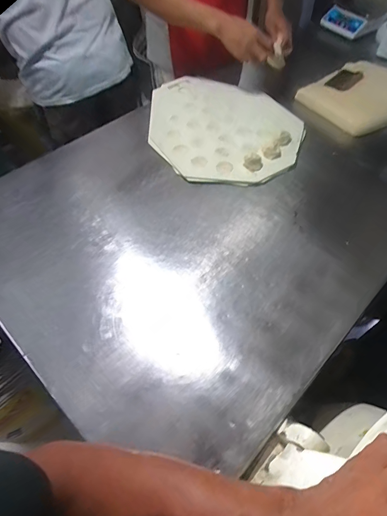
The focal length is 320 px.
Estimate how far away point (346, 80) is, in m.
1.01
